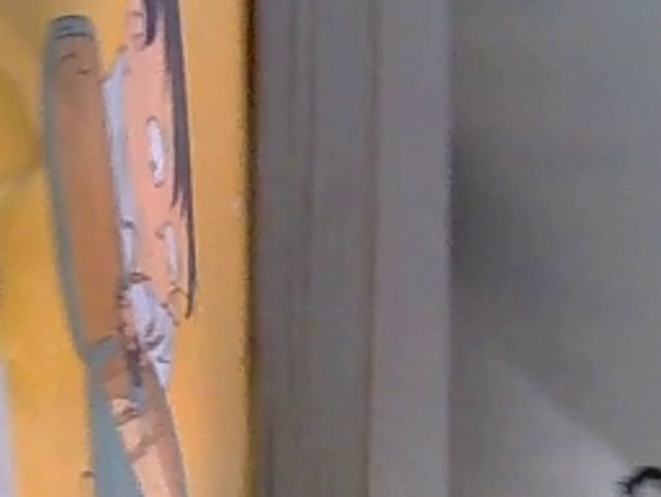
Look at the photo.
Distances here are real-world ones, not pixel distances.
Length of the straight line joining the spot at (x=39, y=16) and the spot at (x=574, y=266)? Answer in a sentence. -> Measured in 3D, the distance from the spot at (x=39, y=16) to the spot at (x=574, y=266) is 0.086 metres.
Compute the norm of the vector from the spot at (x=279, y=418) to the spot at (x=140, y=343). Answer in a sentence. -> As the crow flies, the spot at (x=279, y=418) to the spot at (x=140, y=343) is 0.051 metres.
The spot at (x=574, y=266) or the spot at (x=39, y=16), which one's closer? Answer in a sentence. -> The nearer to the camera, of the spot at (x=39, y=16) and the spot at (x=574, y=266), is the spot at (x=574, y=266).
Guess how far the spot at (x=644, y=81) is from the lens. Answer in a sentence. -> The image puts the spot at (x=644, y=81) at a depth of 0.107 metres.
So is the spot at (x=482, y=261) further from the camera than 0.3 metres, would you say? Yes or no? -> No
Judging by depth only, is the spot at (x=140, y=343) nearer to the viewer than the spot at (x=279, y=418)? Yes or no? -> No
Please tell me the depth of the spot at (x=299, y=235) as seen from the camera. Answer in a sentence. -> In camera coordinates, the spot at (x=299, y=235) has a depth of 0.083 metres.
